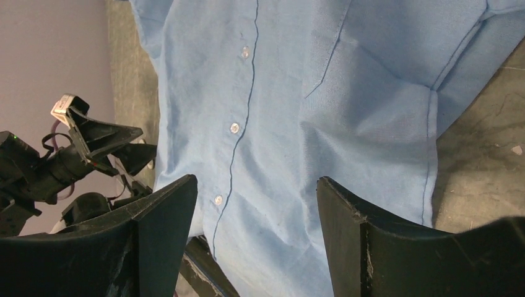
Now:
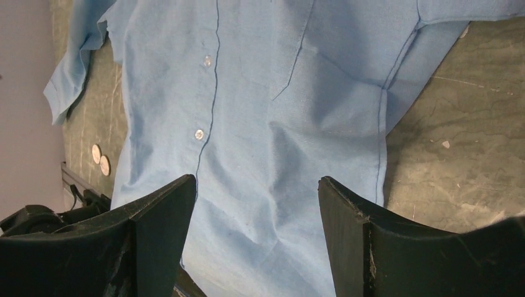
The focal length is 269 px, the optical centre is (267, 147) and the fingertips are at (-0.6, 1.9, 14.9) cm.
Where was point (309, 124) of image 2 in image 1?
[343, 128]
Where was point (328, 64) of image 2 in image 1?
[369, 60]
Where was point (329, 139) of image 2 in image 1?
[367, 144]
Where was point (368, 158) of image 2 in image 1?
[413, 165]
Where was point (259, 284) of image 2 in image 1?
[287, 289]
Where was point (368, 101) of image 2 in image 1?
[414, 102]
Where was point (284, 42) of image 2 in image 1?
[320, 33]
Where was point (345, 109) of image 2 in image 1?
[386, 111]
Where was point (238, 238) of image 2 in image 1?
[269, 237]
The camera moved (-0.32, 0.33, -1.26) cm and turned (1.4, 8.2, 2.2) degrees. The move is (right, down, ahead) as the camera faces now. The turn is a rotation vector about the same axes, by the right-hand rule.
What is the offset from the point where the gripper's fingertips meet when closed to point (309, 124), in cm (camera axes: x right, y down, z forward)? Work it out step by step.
In image 1: (343, 128)
Lens distortion: small
Corrected for the turn = (343, 128) rotated by (-1.4, -8.2, -2.2) degrees = (302, 133)
Disparity in y = 133 - 124 = 9 px, too small to triangulate
Estimated depth ≈ 18.4 cm
Right of the camera = (x - centre x) × depth / focal length = (309 - 267) × 18.4 / 269 = 2.9 cm
Down from the camera = (y - centre y) × depth / focal length = (124 - 147) × 18.4 / 269 = -1.6 cm
Offset = (right, down, depth) - fingertips = (2.9, -1.6, 18.4) - (-0.6, 1.9, 14.9) = (3.5, -3.5, 3.5) cm
Between the fingers? no
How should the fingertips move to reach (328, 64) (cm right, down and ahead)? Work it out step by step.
In image 1: (369, 60)
Lens distortion: small
Corrected for the turn = (369, 60) rotated by (-1.4, -8.2, -2.2) degrees = (323, 68)
Disparity in x = 323 - 328 = -5 px, too small to triangulate
Estimated depth ≈ 17.8 cm
Right of the camera = (x - centre x) × depth / focal length = (328 - 267) × 17.8 / 269 = 4.0 cm
Down from the camera = (y - centre y) × depth / focal length = (64 - 147) × 17.8 / 269 = -5.5 cm
Offset = (right, down, depth) - fingertips = (4.0, -5.5, 17.8) - (-0.6, 1.9, 14.9) = (4.6, -7.4, 2.9) cm
Between the fingers? no
